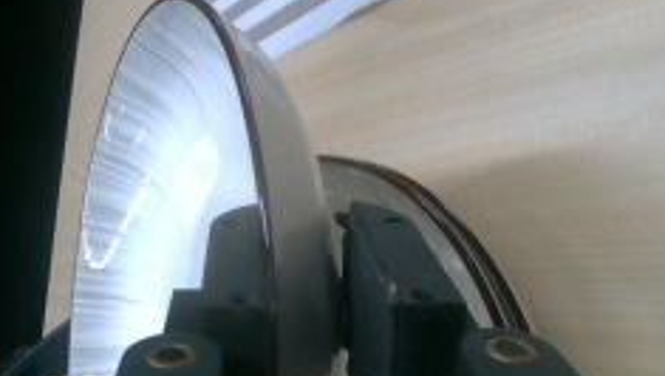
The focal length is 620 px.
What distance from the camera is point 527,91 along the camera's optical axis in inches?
7.59

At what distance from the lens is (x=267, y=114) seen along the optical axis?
0.101 meters

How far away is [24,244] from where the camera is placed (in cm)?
118.9

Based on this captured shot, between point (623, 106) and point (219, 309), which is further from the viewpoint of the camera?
point (623, 106)

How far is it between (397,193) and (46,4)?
4.354 ft

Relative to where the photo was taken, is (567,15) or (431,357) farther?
(567,15)

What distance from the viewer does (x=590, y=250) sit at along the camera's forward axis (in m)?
0.170

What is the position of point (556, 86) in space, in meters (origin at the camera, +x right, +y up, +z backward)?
(0.063, 0.029, -0.186)

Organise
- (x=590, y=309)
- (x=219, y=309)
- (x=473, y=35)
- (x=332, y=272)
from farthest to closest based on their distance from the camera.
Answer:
(x=473, y=35) → (x=590, y=309) → (x=332, y=272) → (x=219, y=309)

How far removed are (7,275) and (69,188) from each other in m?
0.740

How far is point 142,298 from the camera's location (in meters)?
0.220

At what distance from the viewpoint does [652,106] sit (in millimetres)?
165

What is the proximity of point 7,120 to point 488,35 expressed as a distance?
4.018ft

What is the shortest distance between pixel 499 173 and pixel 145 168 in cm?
12.0

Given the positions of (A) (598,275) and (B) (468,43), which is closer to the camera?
(A) (598,275)

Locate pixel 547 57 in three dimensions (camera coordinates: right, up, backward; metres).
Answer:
(0.062, 0.038, -0.190)

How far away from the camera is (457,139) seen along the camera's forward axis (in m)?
0.211

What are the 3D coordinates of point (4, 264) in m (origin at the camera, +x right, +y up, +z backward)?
(-0.661, -0.153, -1.161)

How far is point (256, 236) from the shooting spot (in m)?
0.092

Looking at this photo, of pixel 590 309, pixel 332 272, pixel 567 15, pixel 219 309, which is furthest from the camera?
pixel 567 15

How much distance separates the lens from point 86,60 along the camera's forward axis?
0.583m

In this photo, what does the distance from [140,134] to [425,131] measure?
0.101 meters

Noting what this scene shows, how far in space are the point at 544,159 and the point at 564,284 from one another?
3.6 centimetres
